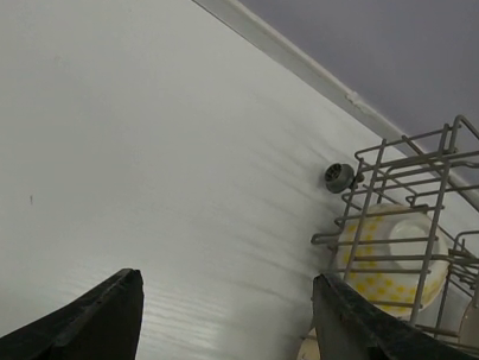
Side offset from my fingertips to the speckled cream bowl at (382,286)? (in centimeters) Tell me briefly.
Around 13.6 cm to the right.

How far to go forward till I'm level with the speckled cream bowl at (382,286)? (in centimeters) Tell me briefly.
Around 15.4 cm to go.

